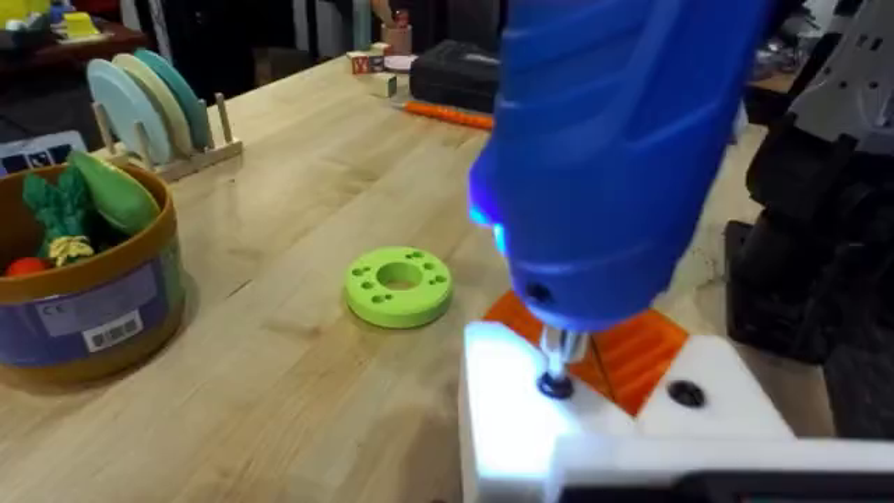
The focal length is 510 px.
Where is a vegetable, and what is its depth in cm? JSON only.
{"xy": [113, 189], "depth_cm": 34.3}
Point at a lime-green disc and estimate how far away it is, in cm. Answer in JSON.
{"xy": [398, 285], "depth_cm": 43.4}
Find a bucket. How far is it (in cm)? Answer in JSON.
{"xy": [91, 280], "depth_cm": 29.1}
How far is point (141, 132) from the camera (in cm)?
52.3
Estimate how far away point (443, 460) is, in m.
0.31
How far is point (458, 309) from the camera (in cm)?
42.3
